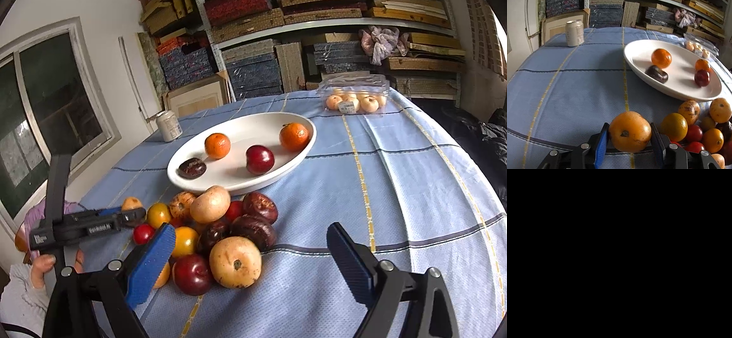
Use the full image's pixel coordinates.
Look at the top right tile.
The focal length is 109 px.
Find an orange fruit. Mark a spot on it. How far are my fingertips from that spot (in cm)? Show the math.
Where the fingertips would meet: at (629, 126), depth ≈ 13.1 cm
Orange fruit: at (630, 131), depth ≈ 9.7 cm
Forward = object depth - fingertip depth = 9.7 - 13.1 = -3.4 cm
Right of the fingertips ≈ 0.1 cm
Down from the fingertips ≈ -0.4 cm
Distance = √(forward² + right² + down²) = √((-3.4)² + 0.1² + (-0.4)²) = 3.4 cm
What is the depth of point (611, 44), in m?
0.330
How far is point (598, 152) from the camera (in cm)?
7.3
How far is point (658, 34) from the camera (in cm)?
48.2
